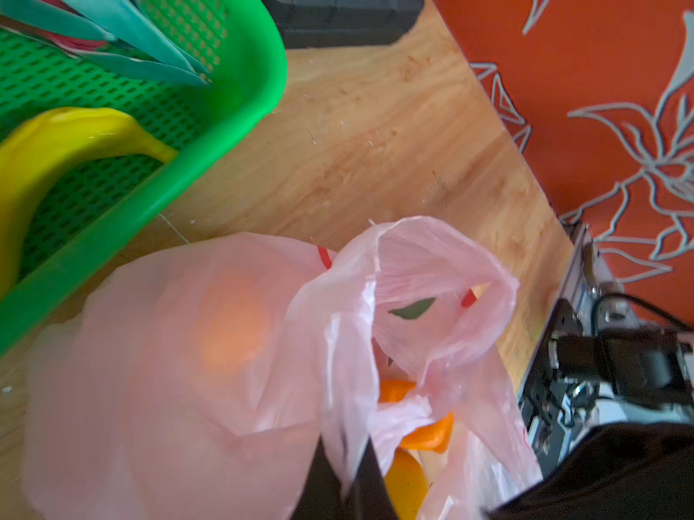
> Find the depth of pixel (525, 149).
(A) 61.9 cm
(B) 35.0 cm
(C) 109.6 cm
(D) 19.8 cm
A
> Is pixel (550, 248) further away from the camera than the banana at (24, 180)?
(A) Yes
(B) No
A
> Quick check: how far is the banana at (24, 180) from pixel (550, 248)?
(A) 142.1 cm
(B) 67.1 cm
B
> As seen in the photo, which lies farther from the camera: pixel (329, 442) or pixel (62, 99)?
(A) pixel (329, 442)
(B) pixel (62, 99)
B
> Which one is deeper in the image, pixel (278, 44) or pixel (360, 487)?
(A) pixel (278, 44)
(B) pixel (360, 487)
A
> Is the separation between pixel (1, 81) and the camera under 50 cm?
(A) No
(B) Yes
B
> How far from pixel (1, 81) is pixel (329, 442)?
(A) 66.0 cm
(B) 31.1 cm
B
